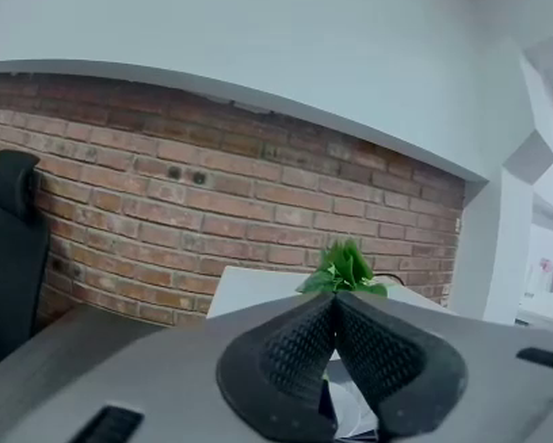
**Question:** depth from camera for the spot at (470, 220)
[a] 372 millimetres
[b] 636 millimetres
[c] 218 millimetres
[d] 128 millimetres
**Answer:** [b] 636 millimetres

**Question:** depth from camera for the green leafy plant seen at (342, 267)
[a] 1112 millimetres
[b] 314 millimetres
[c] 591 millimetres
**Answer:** [b] 314 millimetres

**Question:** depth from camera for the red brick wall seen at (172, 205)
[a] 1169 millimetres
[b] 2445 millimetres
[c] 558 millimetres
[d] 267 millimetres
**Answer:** [c] 558 millimetres

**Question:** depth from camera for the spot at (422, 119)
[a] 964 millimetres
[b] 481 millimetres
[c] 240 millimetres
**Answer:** [b] 481 millimetres

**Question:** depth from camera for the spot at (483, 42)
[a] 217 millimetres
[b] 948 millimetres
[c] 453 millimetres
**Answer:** [c] 453 millimetres

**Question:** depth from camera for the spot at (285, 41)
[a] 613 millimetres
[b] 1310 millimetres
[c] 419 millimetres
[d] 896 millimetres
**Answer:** [c] 419 millimetres

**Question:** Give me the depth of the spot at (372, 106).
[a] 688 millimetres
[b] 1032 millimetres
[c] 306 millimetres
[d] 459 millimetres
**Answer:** [d] 459 millimetres

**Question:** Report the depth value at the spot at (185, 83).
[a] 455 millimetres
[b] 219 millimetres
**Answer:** [a] 455 millimetres

